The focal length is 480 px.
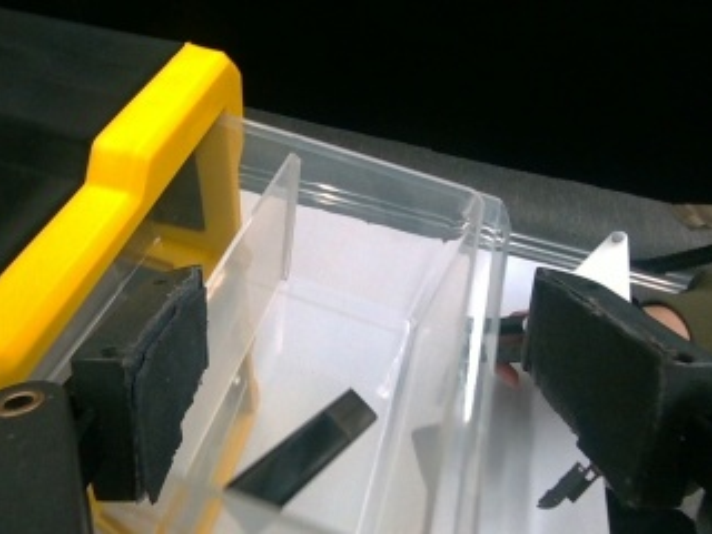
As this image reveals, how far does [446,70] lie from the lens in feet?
4.14

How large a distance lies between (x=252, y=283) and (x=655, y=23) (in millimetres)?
1300

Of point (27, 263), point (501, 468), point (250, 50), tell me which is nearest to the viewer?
point (27, 263)

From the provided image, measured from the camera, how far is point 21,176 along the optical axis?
0.12 m

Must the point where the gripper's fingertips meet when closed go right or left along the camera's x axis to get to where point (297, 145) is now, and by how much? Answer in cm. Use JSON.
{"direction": "left", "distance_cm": 2.4}

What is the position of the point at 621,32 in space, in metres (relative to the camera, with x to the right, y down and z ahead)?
(0.606, -0.539, 1.139)

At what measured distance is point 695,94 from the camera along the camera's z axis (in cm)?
123.5

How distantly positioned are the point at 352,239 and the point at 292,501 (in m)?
0.10

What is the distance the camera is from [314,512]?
0.17m

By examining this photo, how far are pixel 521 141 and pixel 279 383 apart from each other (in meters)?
1.38

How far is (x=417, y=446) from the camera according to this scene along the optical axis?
0.467ft

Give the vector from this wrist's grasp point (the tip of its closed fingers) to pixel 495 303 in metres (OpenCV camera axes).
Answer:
(0.036, 0.004, 0.025)

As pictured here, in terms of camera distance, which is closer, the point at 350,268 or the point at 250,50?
the point at 350,268

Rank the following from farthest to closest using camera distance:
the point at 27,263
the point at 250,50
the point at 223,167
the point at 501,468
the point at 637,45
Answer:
the point at 250,50 > the point at 637,45 > the point at 501,468 > the point at 223,167 > the point at 27,263

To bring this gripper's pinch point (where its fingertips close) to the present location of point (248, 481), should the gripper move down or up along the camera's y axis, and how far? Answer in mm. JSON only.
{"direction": "down", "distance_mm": 68}

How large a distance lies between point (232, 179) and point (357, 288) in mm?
70

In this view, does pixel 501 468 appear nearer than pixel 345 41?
Yes

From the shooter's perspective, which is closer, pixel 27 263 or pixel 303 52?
pixel 27 263

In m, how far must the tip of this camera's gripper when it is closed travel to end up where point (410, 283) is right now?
0.09

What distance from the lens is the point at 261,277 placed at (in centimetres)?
18.0

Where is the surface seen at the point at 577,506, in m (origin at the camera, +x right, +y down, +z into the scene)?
(0.176, 0.191, 0.395)

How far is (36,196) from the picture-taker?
4.67 inches

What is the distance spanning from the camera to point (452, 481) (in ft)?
0.36

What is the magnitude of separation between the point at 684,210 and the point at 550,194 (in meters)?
0.44

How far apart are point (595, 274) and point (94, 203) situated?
27.6 cm

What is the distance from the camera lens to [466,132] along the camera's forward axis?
141.3 centimetres

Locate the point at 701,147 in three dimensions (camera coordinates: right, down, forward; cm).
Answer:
(92.5, -32.0, 135.0)
